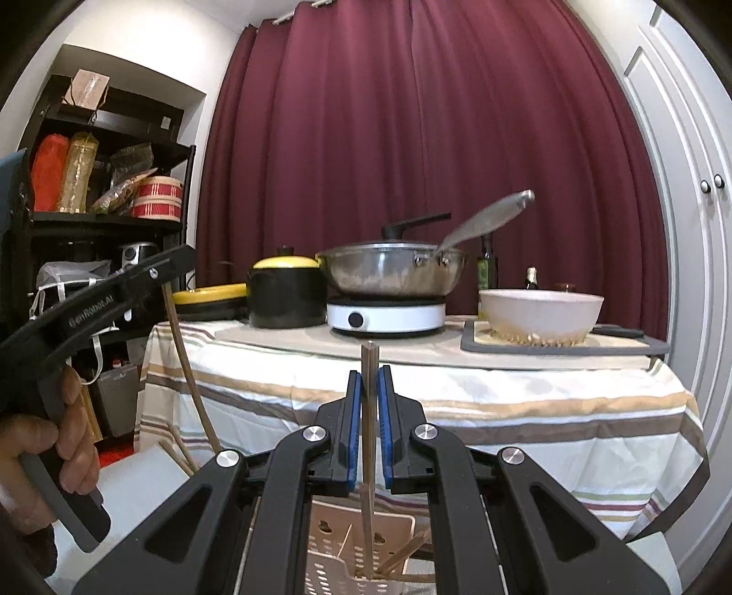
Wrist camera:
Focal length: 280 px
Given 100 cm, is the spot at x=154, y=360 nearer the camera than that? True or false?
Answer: true
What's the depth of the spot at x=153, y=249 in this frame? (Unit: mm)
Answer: 818 mm
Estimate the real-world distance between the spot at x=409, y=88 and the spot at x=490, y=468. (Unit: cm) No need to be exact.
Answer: 109 cm
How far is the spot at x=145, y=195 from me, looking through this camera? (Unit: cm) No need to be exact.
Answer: 75 cm
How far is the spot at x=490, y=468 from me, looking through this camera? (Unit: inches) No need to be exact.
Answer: 3 in
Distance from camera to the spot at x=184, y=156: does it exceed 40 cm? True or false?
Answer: true
